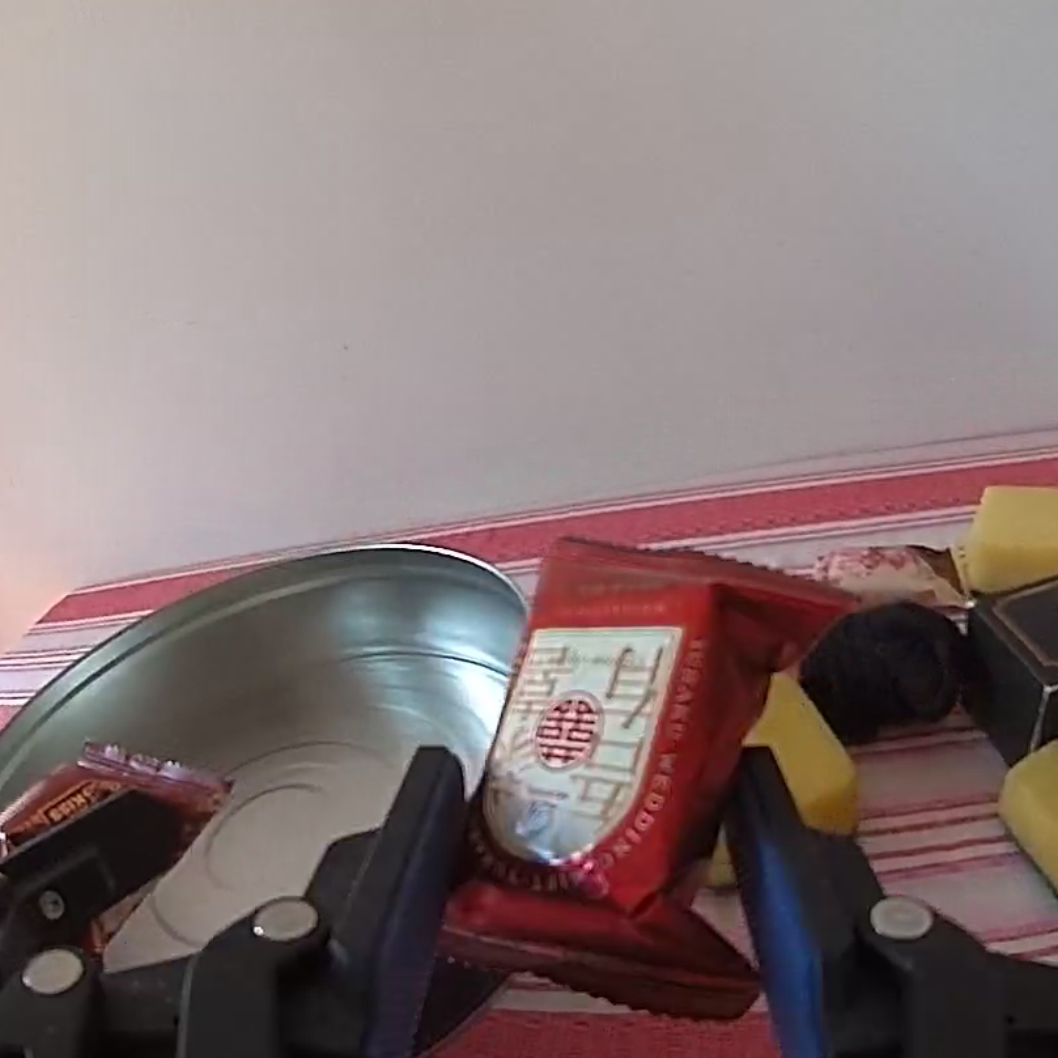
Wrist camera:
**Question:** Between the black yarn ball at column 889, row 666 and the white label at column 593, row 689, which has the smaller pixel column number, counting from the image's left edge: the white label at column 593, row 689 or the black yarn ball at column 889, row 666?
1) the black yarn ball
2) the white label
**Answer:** 2

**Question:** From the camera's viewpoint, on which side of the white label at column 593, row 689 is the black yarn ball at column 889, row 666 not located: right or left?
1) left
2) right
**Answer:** 1

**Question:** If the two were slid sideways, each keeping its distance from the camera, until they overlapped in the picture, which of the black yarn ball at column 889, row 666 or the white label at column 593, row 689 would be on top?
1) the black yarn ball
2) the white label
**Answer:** 2

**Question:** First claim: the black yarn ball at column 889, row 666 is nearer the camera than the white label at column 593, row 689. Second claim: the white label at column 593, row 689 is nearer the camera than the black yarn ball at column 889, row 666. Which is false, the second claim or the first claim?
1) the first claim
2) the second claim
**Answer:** 1

